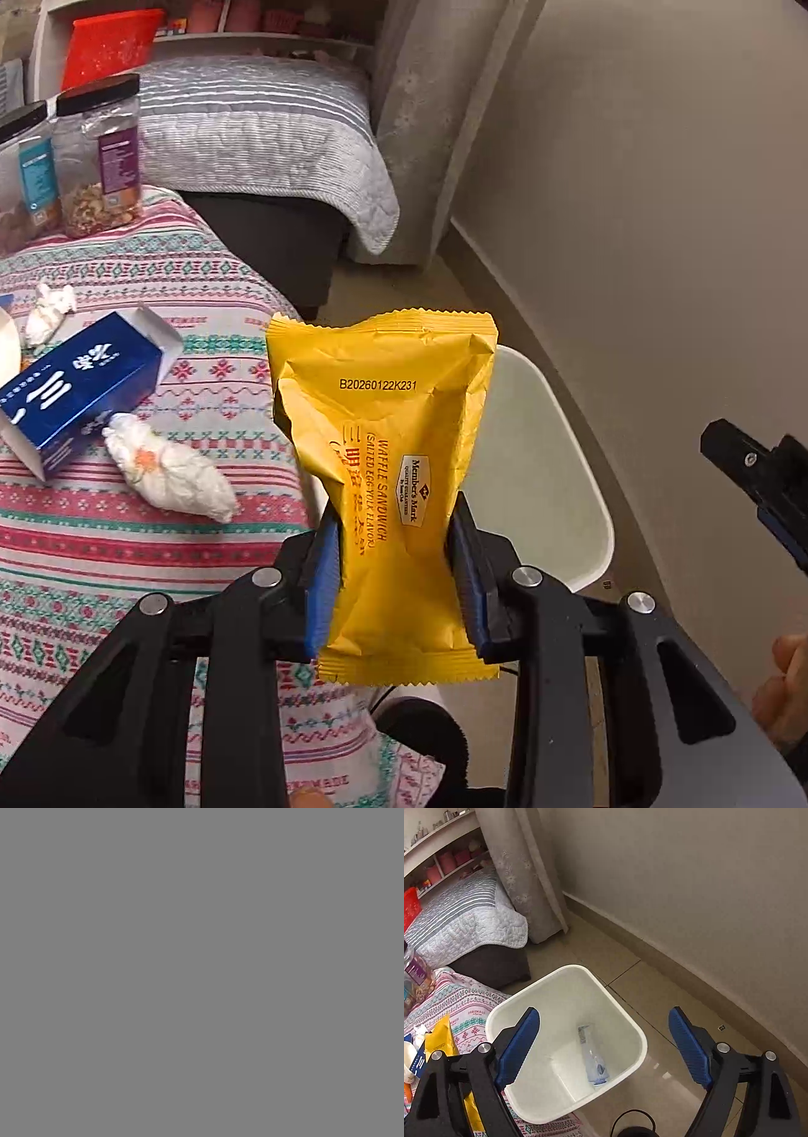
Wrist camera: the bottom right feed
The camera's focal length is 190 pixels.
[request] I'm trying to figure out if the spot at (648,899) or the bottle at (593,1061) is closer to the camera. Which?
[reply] Pretty sure it's the bottle at (593,1061).
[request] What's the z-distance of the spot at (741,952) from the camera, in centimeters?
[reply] Somewhere near 34.1 centimeters.
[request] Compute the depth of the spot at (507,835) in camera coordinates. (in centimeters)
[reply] Close to 42.6 centimeters.
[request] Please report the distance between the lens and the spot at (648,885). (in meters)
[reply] The depth is 0.460 meters.
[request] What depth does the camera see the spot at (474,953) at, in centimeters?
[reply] The depth is 46.3 centimeters.
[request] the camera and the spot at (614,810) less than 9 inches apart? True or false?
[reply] False
